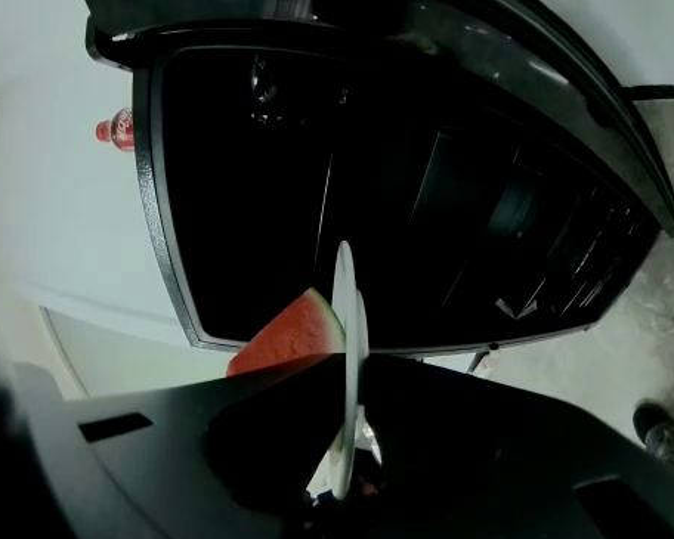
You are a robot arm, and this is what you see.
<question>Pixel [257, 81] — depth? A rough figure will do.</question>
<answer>0.15 meters</answer>
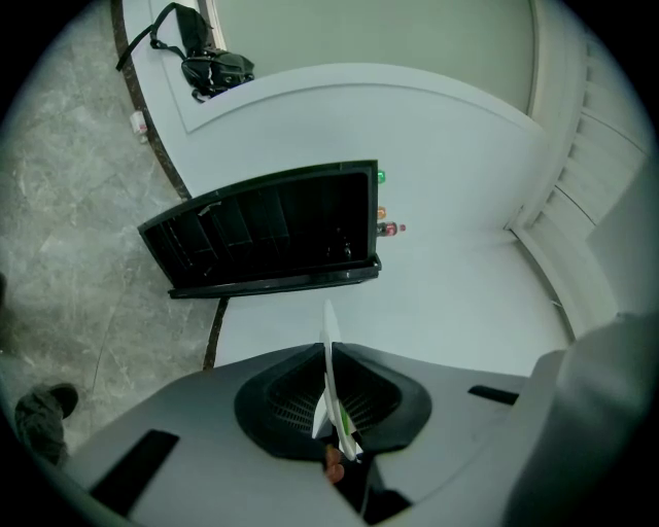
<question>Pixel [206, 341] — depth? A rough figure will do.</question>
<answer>0.85 meters</answer>
